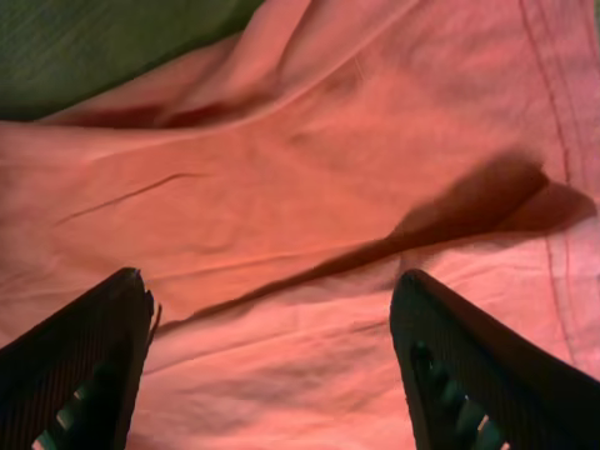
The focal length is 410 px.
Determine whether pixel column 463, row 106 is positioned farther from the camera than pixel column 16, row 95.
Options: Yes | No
No

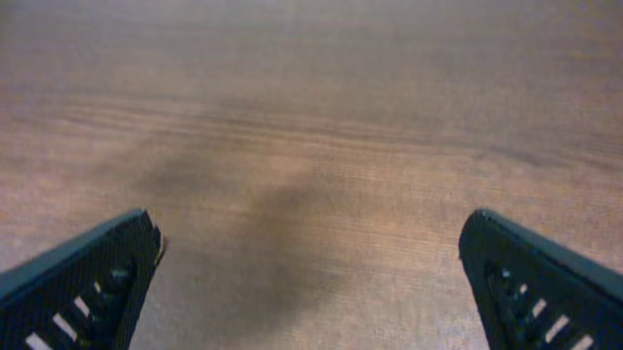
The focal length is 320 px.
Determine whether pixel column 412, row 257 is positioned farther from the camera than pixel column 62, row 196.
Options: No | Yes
No

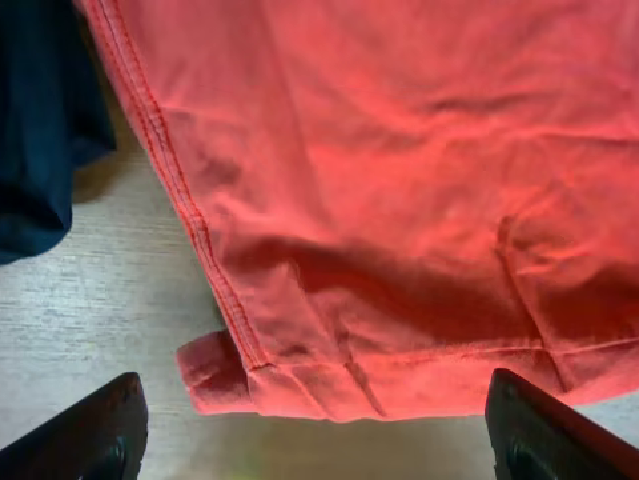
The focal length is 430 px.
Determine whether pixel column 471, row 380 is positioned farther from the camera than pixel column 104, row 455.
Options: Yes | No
Yes

